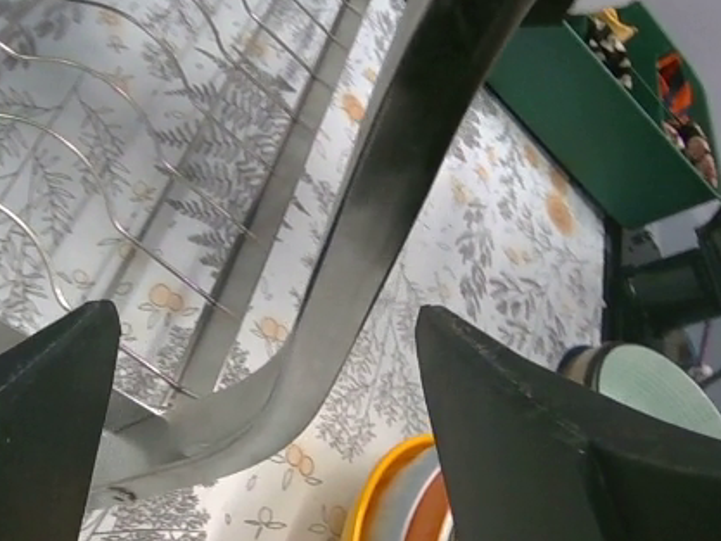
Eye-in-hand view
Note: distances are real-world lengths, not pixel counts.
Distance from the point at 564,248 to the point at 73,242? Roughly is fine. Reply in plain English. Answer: 43 centimetres
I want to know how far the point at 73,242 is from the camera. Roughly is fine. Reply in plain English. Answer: About 27 centimetres from the camera.
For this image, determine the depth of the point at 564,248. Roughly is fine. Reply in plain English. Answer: Maybe 59 centimetres.
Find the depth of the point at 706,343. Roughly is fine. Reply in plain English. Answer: Somewhere near 71 centimetres.
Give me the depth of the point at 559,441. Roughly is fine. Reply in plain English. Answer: Maybe 8 centimetres.
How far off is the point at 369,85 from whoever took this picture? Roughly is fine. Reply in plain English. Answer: 47 centimetres, roughly.
